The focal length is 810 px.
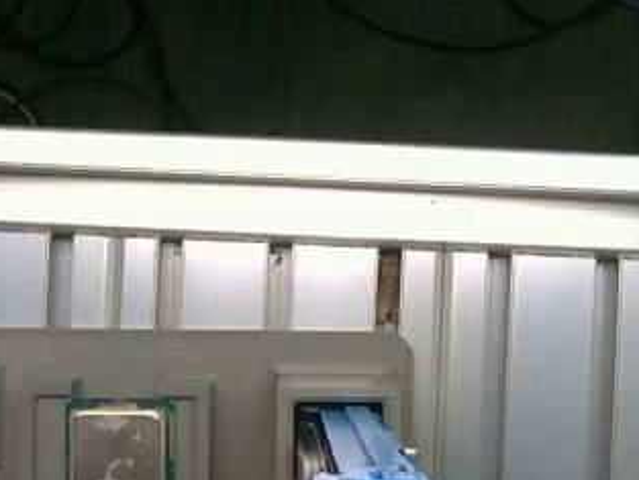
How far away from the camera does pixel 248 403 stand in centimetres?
28.0

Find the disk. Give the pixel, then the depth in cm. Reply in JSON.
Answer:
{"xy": [358, 440], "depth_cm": 20.1}

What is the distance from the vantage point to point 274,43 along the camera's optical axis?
112.1cm

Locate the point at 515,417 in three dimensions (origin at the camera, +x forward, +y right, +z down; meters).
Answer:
(0.290, 0.071, 0.064)

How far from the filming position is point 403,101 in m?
1.119

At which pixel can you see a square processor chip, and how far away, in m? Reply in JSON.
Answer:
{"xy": [117, 454], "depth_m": 0.267}

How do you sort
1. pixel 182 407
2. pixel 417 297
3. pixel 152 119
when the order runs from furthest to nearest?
pixel 152 119, pixel 417 297, pixel 182 407

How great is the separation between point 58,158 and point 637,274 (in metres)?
0.214

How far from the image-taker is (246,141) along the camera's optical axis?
292 mm

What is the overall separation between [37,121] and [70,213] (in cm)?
89.5

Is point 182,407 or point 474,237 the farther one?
point 474,237

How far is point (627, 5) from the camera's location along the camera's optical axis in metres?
1.131

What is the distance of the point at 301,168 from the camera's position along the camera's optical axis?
11.49 inches

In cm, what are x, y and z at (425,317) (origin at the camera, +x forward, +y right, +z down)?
(29.1, 3.8, 2.8)

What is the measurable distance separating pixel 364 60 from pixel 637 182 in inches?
33.84

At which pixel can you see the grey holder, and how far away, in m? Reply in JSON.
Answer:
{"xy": [217, 362], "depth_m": 0.280}

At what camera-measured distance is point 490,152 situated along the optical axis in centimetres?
29.3

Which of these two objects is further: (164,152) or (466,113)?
(466,113)

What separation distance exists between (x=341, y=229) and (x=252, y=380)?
0.205 ft

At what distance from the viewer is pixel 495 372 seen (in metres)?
0.291
